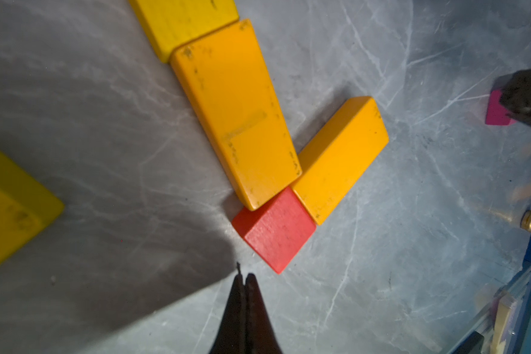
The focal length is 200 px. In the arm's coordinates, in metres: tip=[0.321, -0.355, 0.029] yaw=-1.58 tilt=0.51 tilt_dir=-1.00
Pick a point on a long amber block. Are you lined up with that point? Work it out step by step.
Long amber block: pixel (236, 112)
Going straight down, the gripper lands at: (237, 269)
Gap right in the picture ≈ -0.006 m
Gap up in the picture ≈ 0.074 m
Picture right, in the arm's axes = (cos(yaw), sin(yaw)) = (cos(-1.58), sin(-1.58)) = (-0.009, -1.000)
Picture up, in the arm's axes = (-sin(yaw), cos(yaw)) = (1.000, -0.009)
Move = gap right · picture right + gap up · picture up = -0.006 · (-0.009, -1.000) + 0.074 · (1.000, -0.009) = (0.074, 0.005) m
Target = tip + move = (0.321, -0.355) + (0.074, 0.005) = (0.395, -0.350) m
Length of the move = √(0.074² + 0.005²) = 0.074 m
Lined up (within 0.02 m)? 0.074 ≥ 0.02, so no
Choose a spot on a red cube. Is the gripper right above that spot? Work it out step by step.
Red cube: pixel (276, 230)
Going straight down, the gripper lands at: (237, 269)
Gap right in the picture ≈ 0.014 m
Gap up in the picture ≈ 0.025 m
Picture right, in the arm's axes = (cos(yaw), sin(yaw)) = (cos(-1.58), sin(-1.58)) = (-0.009, -1.000)
Picture up, in the arm's axes = (-sin(yaw), cos(yaw)) = (1.000, -0.009)
Move = gap right · picture right + gap up · picture up = 0.014 · (-0.009, -1.000) + 0.025 · (1.000, -0.009) = (0.025, -0.014) m
Target = tip + move = (0.321, -0.355) + (0.025, -0.014) = (0.346, -0.369) m
Length of the move = √(0.025² + (-0.014)²) = 0.029 m
Lined up (within 0.02 m)? 0.029 ≥ 0.02, so no
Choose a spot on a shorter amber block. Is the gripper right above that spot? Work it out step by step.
Shorter amber block: pixel (342, 155)
Going straight down, the gripper lands at: (237, 269)
Gap right in the picture ≈ 0.051 m
Gap up in the picture ≈ 0.055 m
Picture right, in the arm's axes = (cos(yaw), sin(yaw)) = (cos(-1.58), sin(-1.58)) = (-0.009, -1.000)
Picture up, in the arm's axes = (-sin(yaw), cos(yaw)) = (1.000, -0.009)
Move = gap right · picture right + gap up · picture up = 0.051 · (-0.009, -1.000) + 0.055 · (1.000, -0.009) = (0.055, -0.051) m
Target = tip + move = (0.321, -0.355) + (0.055, -0.051) = (0.376, -0.406) m
Length of the move = √(0.055² + (-0.051)²) = 0.075 m
Lined up (within 0.02 m)? 0.075 ≥ 0.02, so no
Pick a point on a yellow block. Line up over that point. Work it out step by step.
Yellow block: pixel (183, 18)
Going straight down, the gripper lands at: (237, 269)
Gap right in the picture ≈ -0.023 m
Gap up in the picture ≈ 0.100 m
Picture right, in the arm's axes = (cos(yaw), sin(yaw)) = (cos(-1.58), sin(-1.58)) = (-0.009, -1.000)
Picture up, in the arm's axes = (-sin(yaw), cos(yaw)) = (1.000, -0.009)
Move = gap right · picture right + gap up · picture up = -0.023 · (-0.009, -1.000) + 0.100 · (1.000, -0.009) = (0.100, 0.022) m
Target = tip + move = (0.321, -0.355) + (0.100, 0.022) = (0.421, -0.333) m
Length of the move = √(0.100² + 0.022²) = 0.102 m
Lined up before the move (within 0.02 m)? 0.102 ≥ 0.02, so no
